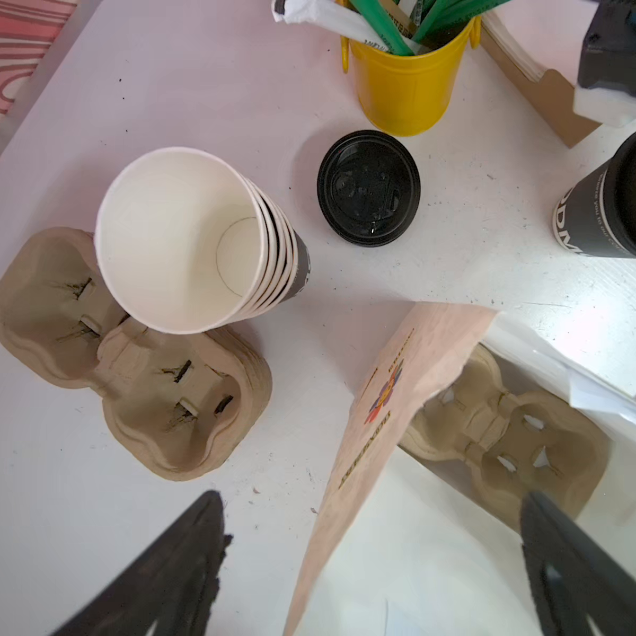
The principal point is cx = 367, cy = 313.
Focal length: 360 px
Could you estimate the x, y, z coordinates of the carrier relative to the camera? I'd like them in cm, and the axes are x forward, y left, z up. [33.2, -12.0, -10.6]
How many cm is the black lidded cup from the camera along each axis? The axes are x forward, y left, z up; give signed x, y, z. [26.5, -16.5, 6.8]
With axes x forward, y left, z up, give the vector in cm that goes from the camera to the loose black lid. [32.4, 0.2, 10.7]
